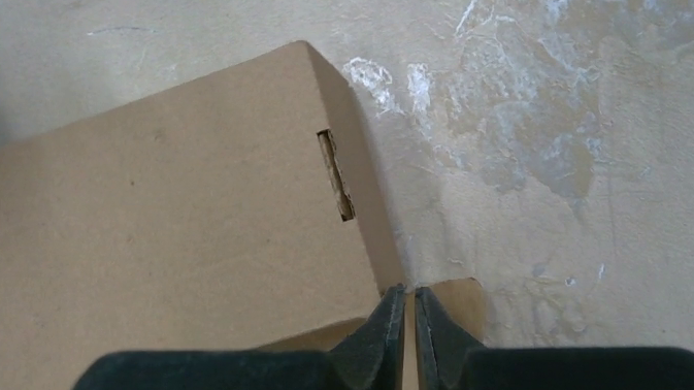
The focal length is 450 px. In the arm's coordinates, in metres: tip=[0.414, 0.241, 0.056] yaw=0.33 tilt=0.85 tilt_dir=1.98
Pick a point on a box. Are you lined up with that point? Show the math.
Box: pixel (180, 220)
Going straight down, the gripper lands at: (418, 297)
Error right in the picture ≈ -0.075 m
Error up in the picture ≈ 0.030 m
Picture right, in the arm's axes = (cos(yaw), sin(yaw)) = (cos(0.33), sin(0.33)) = (0.946, 0.324)
Picture up, in the arm's axes = (-sin(yaw), cos(yaw)) = (-0.324, 0.946)
Move = error right · picture right + error up · picture up = -0.075 · (0.946, 0.324) + 0.030 · (-0.324, 0.946) = (-0.081, 0.004) m
Goal = tip + move = (0.414, 0.241) + (-0.081, 0.004) = (0.333, 0.245) m
Length of the move = √((-0.081)² + 0.004²) = 0.081 m
Lined up (within 0.02 m)? 0.081 ≥ 0.02, so no
